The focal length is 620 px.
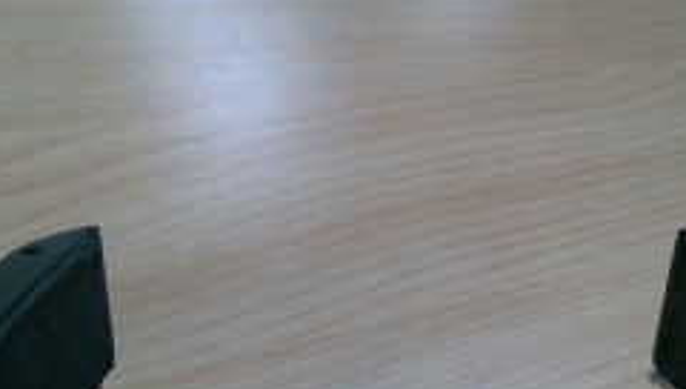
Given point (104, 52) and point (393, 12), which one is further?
point (393, 12)

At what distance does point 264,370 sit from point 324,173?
6.7 cm

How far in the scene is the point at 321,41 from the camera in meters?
0.23

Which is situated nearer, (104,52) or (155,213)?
(155,213)

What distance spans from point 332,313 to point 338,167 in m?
0.05

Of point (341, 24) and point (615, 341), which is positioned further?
point (341, 24)

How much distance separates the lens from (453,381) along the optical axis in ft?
0.44

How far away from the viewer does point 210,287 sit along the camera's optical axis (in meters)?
0.14

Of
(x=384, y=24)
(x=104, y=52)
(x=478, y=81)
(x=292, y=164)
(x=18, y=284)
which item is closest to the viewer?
(x=18, y=284)

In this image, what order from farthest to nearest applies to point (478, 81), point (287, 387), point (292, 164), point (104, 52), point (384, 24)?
point (384, 24), point (478, 81), point (104, 52), point (292, 164), point (287, 387)

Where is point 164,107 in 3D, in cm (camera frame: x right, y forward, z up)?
(-5.4, 18.9, 2.6)

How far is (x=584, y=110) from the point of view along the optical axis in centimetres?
22.7

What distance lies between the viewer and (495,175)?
0.19 m

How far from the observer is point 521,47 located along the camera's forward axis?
0.25 m

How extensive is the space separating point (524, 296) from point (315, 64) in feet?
0.36

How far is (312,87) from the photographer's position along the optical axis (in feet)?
0.69

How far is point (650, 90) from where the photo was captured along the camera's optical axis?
0.25 metres

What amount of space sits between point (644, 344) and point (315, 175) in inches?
3.76

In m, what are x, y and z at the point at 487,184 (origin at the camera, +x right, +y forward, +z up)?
(0.043, 0.187, 0.003)

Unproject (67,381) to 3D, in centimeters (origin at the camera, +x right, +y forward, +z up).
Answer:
(-3.6, 7.9, -2.5)

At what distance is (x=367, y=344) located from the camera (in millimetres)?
139

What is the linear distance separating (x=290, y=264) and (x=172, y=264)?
2.8 cm

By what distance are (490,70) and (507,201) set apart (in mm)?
73
